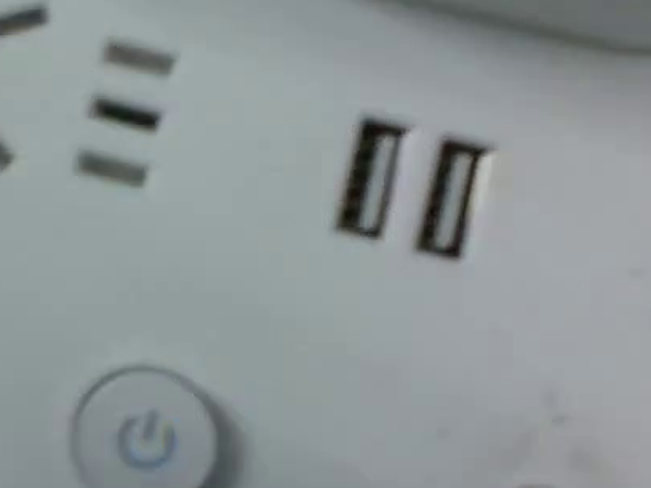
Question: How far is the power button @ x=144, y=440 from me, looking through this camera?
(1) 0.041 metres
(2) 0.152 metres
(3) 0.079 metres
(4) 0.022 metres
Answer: 2

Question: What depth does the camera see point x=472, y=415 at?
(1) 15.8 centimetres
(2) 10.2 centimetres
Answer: 1

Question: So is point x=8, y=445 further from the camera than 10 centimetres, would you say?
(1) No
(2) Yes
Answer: 2

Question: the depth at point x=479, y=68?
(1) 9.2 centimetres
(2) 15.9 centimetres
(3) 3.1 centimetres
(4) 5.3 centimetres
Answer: 2

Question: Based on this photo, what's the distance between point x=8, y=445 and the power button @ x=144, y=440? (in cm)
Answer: 1.5 centimetres

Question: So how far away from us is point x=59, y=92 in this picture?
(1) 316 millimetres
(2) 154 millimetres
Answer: 2

